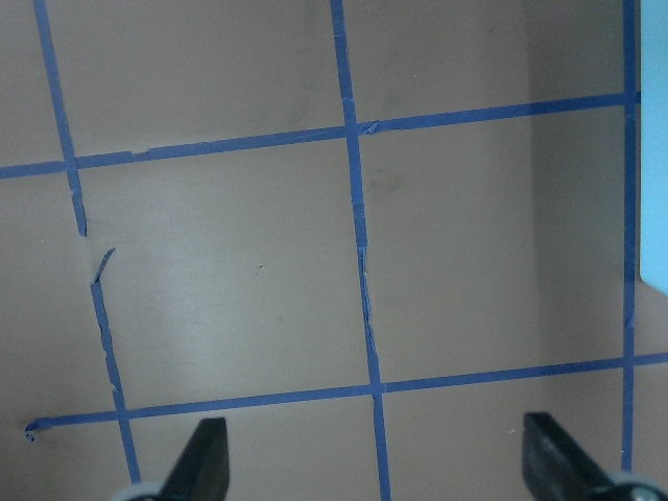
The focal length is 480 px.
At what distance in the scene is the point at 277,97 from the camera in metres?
0.41

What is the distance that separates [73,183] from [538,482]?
16.60 inches

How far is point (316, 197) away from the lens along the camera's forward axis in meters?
0.42

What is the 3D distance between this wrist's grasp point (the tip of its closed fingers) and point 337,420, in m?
0.33

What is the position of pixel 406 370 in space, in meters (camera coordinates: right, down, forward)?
(0.067, 0.112, 0.459)

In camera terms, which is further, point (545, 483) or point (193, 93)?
point (193, 93)

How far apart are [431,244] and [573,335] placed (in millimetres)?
161

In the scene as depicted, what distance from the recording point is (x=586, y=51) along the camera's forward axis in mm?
398

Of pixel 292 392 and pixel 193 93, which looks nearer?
pixel 193 93

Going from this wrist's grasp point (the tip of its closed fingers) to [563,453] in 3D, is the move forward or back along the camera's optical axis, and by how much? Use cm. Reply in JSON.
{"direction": "back", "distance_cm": 4.1}

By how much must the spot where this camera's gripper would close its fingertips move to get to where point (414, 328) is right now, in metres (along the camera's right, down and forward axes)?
(0.062, 0.013, 0.289)

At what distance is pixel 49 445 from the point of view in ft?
1.55

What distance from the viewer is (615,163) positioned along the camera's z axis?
1.368ft

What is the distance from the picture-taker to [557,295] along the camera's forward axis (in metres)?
0.44

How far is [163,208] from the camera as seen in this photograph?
16.75 inches

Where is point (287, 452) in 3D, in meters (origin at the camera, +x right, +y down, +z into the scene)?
(-0.047, 0.197, 0.476)

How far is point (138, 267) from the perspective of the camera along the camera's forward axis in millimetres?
436

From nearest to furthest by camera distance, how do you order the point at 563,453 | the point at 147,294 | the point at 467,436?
the point at 563,453 → the point at 147,294 → the point at 467,436

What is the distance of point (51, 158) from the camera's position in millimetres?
416

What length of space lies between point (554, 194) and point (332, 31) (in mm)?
235

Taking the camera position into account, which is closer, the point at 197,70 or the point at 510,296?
the point at 197,70

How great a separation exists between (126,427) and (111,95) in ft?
1.01

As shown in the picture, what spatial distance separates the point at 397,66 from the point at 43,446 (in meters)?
0.49

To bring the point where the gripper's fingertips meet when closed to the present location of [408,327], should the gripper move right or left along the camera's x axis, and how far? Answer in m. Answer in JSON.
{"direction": "right", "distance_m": 0.056}

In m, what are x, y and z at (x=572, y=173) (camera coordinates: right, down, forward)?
(0.206, -0.068, 0.419)

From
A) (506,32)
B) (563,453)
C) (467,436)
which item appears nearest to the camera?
(563,453)

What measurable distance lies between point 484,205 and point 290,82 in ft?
0.65
